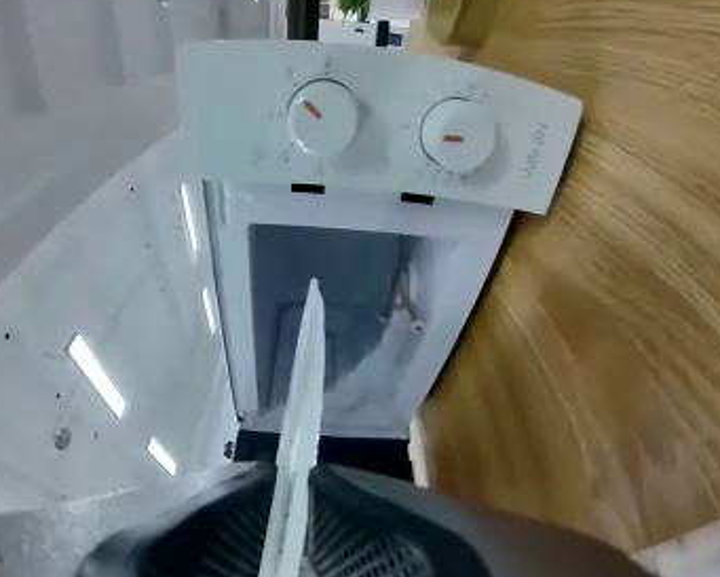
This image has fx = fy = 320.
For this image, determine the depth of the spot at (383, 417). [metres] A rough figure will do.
~0.42 m
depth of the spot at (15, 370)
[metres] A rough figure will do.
~1.73 m
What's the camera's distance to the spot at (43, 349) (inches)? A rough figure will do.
~81 in
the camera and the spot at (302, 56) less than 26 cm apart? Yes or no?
yes
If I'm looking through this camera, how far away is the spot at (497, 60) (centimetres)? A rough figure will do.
~29 cm
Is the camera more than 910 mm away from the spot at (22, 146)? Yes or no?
yes
